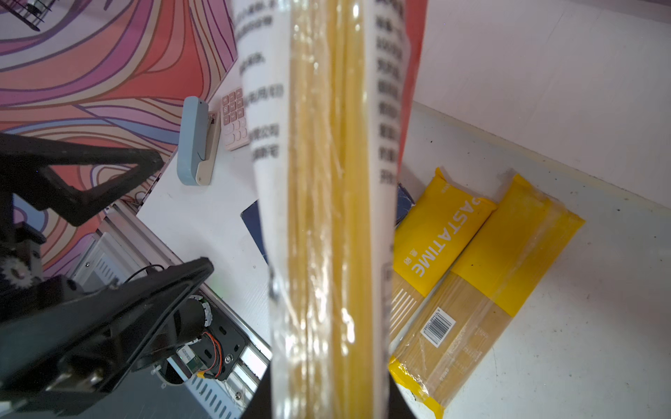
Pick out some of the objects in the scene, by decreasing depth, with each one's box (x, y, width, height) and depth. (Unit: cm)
- pink calculator: [220, 88, 30, 63]; 44.8 cm
- blue stapler: [177, 96, 44, 90]; 43.2 cm
- yellow pasta package: [390, 168, 106, 173]; 31.4 cm

